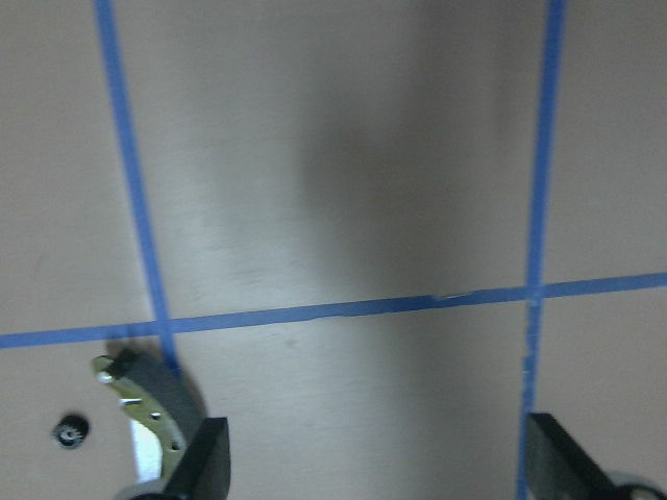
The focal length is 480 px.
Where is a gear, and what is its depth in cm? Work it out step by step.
Pixel: (69, 430)
Endpoints: (61, 445), (83, 416)
Apparent size = sqrt((83 - 61)^2 + (445 - 416)^2) = 36 px
True size: about 2.5 cm
Depth = focal length * true size / apparent size = 480 * 2.5 / 36 = 33.3 cm
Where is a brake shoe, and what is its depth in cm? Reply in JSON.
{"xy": [146, 391], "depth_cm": 29.1}
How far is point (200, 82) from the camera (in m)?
0.258
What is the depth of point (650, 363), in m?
0.318
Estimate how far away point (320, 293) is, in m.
0.298
